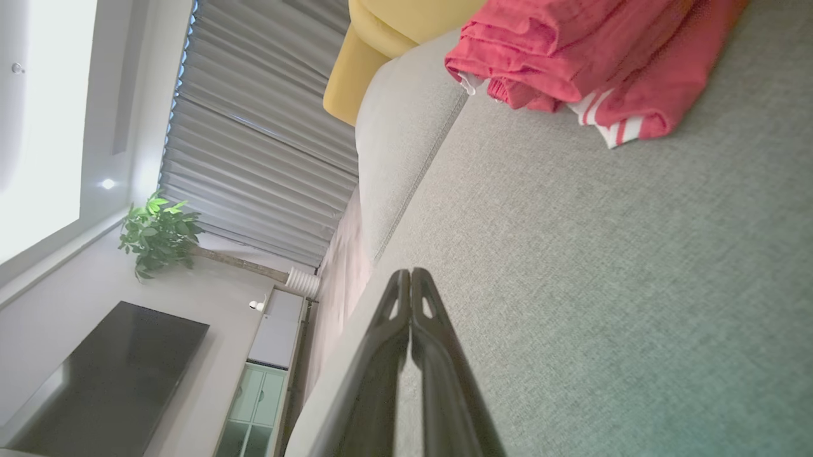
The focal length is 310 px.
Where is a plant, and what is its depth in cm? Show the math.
Pixel: (155, 235)
Opposite edges: (143, 206), (180, 265)
Size in pixels = √((180 - 143)² + (265 - 206)²) = 70 px
Real size ≈ 65.8 cm
Distance from the camera = focal length · real size / size in pixels = 310 · 65.8 / 70 = 291.4 cm
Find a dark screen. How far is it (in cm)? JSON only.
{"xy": [108, 374], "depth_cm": 198.7}
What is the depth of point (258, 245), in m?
4.019
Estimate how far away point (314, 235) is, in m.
4.083
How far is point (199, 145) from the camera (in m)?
3.348
